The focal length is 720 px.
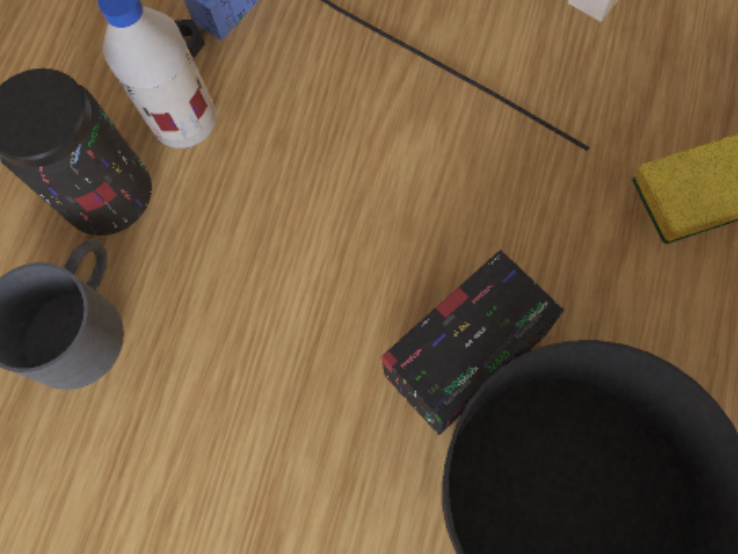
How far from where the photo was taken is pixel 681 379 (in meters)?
0.491

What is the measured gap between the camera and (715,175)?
0.627m

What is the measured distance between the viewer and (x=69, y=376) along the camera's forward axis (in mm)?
589

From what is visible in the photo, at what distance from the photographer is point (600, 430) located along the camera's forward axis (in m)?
0.585

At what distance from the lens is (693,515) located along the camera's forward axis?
547 mm

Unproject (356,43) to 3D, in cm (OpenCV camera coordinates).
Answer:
(-1.2, -23.2, 72.4)

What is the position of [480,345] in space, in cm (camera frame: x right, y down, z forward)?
(8.3, 5.1, 53.7)

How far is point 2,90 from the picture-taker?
0.554 metres

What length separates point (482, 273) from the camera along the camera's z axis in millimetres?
555

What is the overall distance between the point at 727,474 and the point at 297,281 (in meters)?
0.369

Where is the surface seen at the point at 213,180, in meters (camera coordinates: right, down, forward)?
(-0.147, -0.091, 0.682)

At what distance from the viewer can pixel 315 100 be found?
0.705 meters

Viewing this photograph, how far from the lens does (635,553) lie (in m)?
0.553
